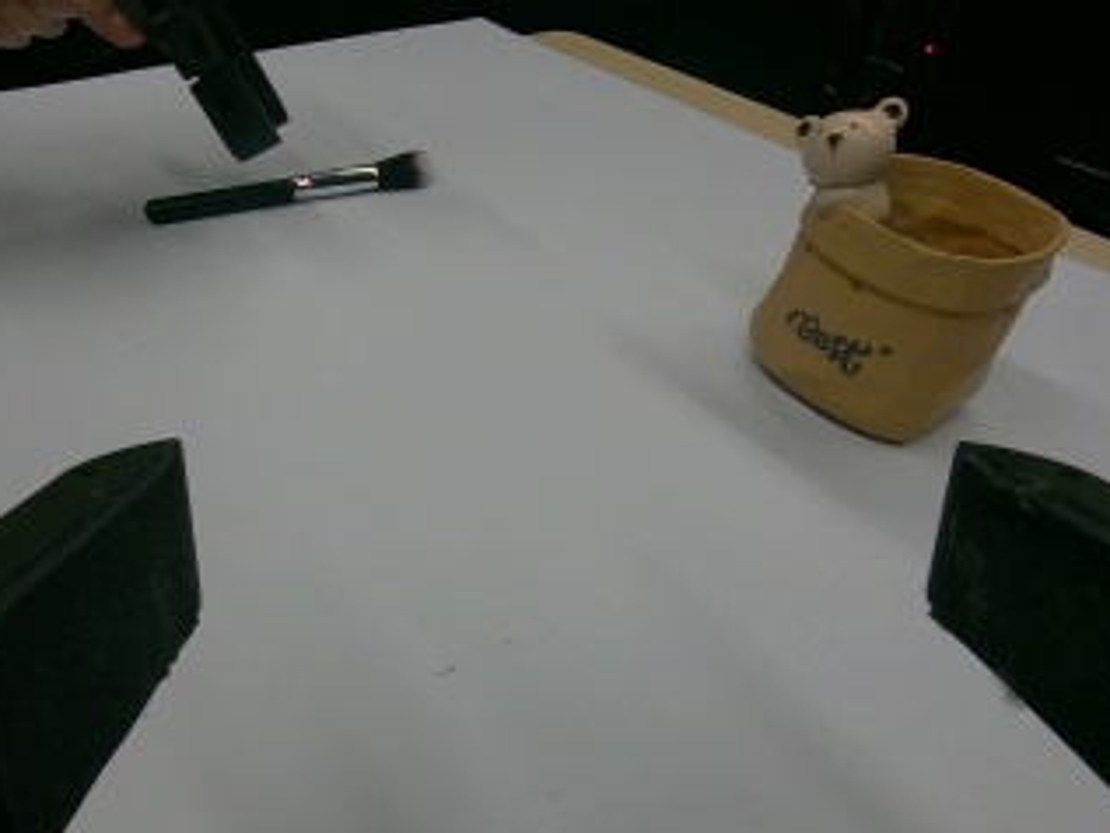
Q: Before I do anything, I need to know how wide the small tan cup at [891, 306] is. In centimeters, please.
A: 7.1 centimeters
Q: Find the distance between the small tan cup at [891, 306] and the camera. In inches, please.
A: 9.5 inches
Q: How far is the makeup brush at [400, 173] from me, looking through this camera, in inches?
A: 16.5 inches
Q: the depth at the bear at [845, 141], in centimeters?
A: 23.6 centimeters
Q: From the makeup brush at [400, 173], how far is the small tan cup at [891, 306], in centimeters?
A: 26.9 centimeters
